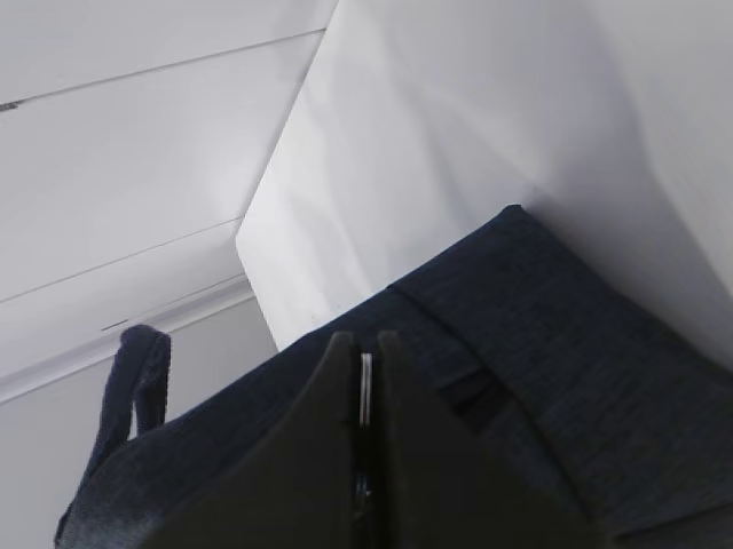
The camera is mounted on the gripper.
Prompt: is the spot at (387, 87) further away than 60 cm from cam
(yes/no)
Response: no

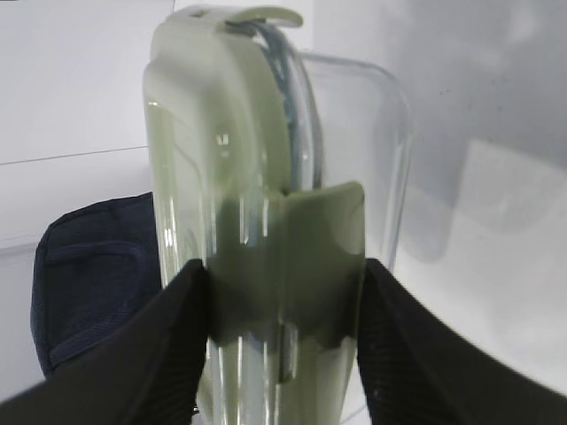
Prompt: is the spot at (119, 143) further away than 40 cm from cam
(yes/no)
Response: yes

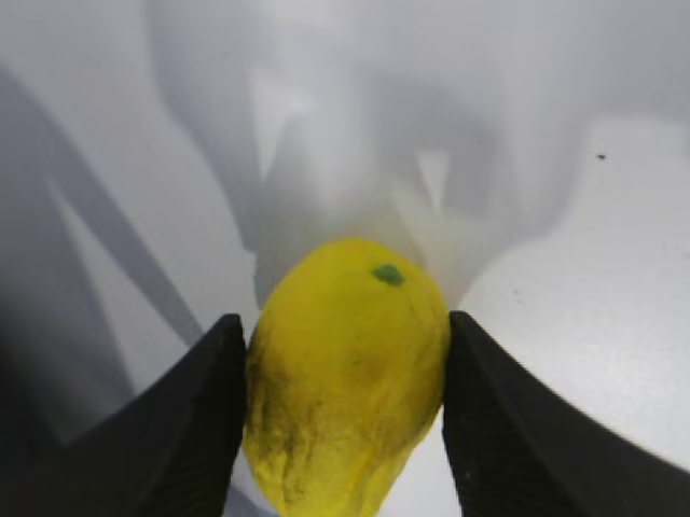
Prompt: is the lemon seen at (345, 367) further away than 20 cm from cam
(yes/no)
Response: no

